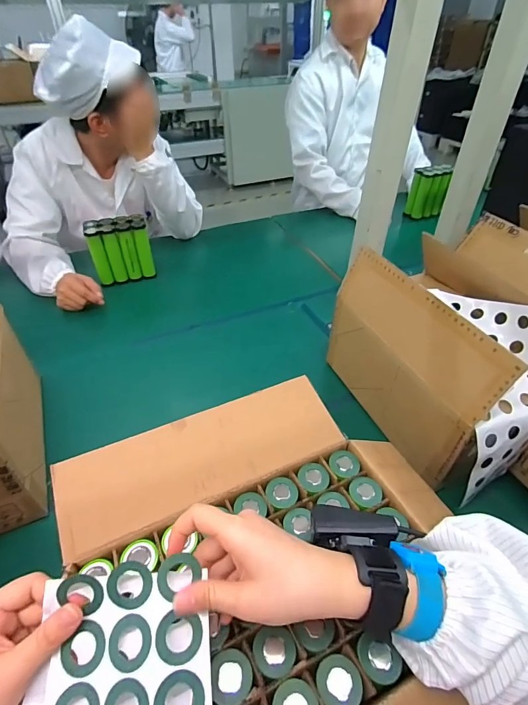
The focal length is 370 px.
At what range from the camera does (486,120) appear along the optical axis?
1.958 ft

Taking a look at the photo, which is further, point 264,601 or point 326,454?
point 326,454

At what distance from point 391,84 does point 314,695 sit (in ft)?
2.15

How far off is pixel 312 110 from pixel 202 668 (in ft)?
4.44

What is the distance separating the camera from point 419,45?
18.09 inches

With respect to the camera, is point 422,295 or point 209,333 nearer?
point 422,295

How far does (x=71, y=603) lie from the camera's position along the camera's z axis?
25.4 centimetres

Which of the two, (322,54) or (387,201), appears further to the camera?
(322,54)

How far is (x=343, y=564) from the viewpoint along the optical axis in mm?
260

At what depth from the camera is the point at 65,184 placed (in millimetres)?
994

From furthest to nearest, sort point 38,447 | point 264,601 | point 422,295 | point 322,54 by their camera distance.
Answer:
1. point 322,54
2. point 38,447
3. point 422,295
4. point 264,601

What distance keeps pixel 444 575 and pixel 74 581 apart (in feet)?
0.86

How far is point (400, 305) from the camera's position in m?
0.51

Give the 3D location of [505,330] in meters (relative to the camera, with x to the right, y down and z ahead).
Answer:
(0.336, -0.031, 0.517)

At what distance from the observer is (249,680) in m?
0.27

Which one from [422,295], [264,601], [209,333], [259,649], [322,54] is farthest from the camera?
[322,54]

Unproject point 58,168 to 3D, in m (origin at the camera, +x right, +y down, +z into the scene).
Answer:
(-0.535, -0.477, 0.967)

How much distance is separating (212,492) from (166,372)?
0.40 metres

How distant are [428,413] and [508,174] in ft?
2.55

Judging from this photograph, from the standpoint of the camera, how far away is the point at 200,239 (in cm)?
113.0

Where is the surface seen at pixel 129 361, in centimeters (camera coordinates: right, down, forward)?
(-26.4, 1.8, 72.9)

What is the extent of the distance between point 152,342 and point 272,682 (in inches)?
24.39

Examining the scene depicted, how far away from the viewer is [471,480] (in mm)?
466
